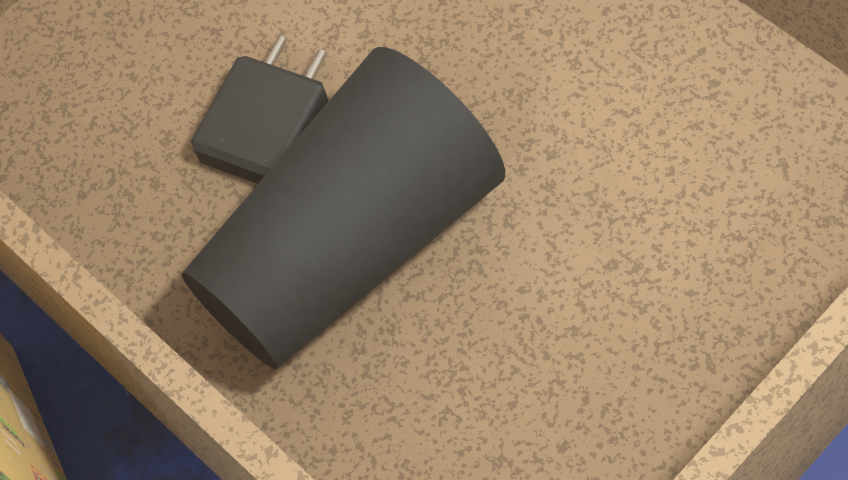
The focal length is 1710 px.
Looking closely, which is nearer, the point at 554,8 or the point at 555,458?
the point at 555,458

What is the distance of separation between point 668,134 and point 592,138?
3.0 centimetres

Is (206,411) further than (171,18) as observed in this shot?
No

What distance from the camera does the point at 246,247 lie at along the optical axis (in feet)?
2.032

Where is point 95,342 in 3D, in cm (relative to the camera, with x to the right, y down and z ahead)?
(-11.6, 3.6, 60.3)

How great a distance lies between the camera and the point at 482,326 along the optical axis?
26.12 inches

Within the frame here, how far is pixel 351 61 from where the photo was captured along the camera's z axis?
721mm

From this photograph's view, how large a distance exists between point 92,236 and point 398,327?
0.135 meters

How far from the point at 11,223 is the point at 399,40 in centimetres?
21.2

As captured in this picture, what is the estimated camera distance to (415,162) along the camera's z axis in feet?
2.053

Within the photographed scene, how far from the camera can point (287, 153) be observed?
64.1cm

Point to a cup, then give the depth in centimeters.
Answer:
[345, 206], 62.1 centimeters

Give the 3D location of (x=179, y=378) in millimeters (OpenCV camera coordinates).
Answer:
(-77, 44, 541)

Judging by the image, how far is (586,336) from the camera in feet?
2.155

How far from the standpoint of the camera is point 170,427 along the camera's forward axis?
0.647 m

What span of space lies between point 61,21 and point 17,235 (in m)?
0.201

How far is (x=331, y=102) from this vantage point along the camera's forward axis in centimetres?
64.7
